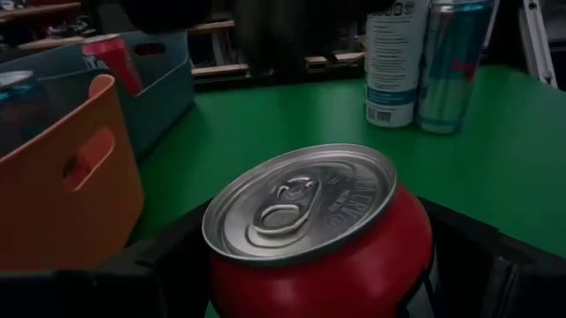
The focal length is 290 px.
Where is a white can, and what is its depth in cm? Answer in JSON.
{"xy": [395, 26], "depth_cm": 27.9}
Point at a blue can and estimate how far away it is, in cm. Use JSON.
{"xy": [458, 17], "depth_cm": 25.6}
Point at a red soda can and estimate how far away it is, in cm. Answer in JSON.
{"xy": [104, 48], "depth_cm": 40.1}
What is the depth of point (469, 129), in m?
0.321
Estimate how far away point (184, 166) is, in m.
0.328
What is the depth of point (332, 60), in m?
0.528
